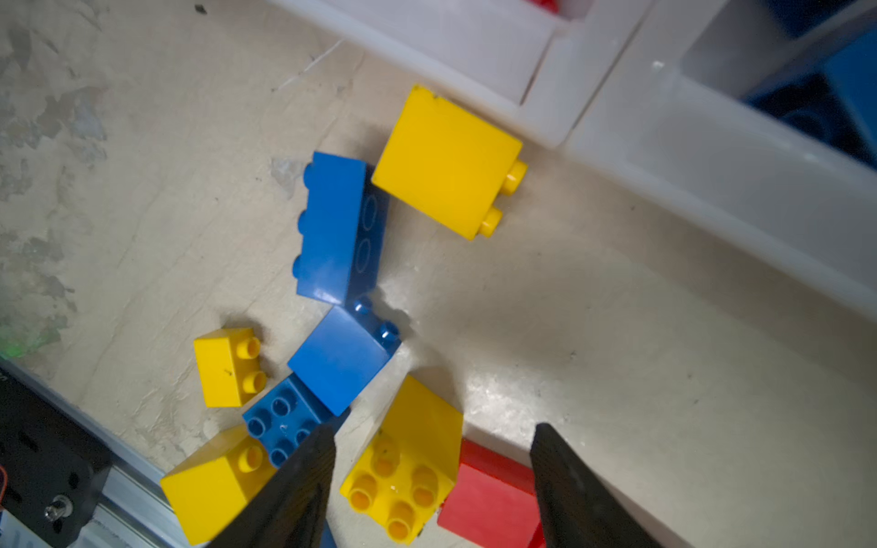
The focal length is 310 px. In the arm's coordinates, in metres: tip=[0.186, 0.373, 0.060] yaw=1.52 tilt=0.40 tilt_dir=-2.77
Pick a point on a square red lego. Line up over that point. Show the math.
Square red lego: pixel (491, 508)
Going straight down, the gripper lands at: (447, 376)
Error right in the image ~ 0.020 m
Error up in the image ~ -0.047 m
Image right, in the arm's axes = (cos(yaw), sin(yaw)) = (cos(1.52), sin(1.52)) = (0.051, 0.999)
Image up, in the arm's axes = (-sin(yaw), cos(yaw)) = (-0.999, 0.051)
Move = error right * image right + error up * image up = 0.020 * (0.051, 0.999) + (-0.047) * (-0.999, 0.051) = (0.048, 0.018) m
Goal = tip + move = (0.186, 0.373) + (0.048, 0.018) = (0.234, 0.391) m
Distance to move = sqrt(0.048**2 + 0.018**2) = 0.051 m
Already lined up (within 0.02 m)? 0.051 >= 0.02, so no
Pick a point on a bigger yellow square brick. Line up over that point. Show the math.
Bigger yellow square brick: pixel (400, 480)
Going straight down, the gripper lands at: (447, 376)
Error right in the image ~ -0.012 m
Error up in the image ~ -0.020 m
Image right, in the arm's axes = (cos(yaw), sin(yaw)) = (cos(1.52), sin(1.52)) = (0.051, 0.999)
Image up, in the arm's axes = (-sin(yaw), cos(yaw)) = (-0.999, 0.051)
Move = error right * image right + error up * image up = -0.012 * (0.051, 0.999) + (-0.020) * (-0.999, 0.051) = (0.019, -0.013) m
Goal = tip + move = (0.186, 0.373) + (0.019, -0.013) = (0.205, 0.360) m
Distance to move = sqrt(0.019**2 + (-0.013)**2) = 0.023 m
Already lined up (within 0.02 m)? 0.023 >= 0.02, so no
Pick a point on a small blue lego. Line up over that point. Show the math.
Small blue lego: pixel (342, 221)
Going straight down, the gripper lands at: (447, 376)
Error right in the image ~ -0.032 m
Error up in the image ~ 0.064 m
Image right, in the arm's axes = (cos(yaw), sin(yaw)) = (cos(1.52), sin(1.52)) = (0.051, 0.999)
Image up, in the arm's axes = (-sin(yaw), cos(yaw)) = (-0.999, 0.051)
Move = error right * image right + error up * image up = -0.032 * (0.051, 0.999) + 0.064 * (-0.999, 0.051) = (-0.066, -0.029) m
Goal = tip + move = (0.186, 0.373) + (-0.066, -0.029) = (0.120, 0.344) m
Distance to move = sqrt((-0.066)**2 + (-0.029)**2) = 0.072 m
Already lined up (within 0.02 m)? 0.072 >= 0.02, so no
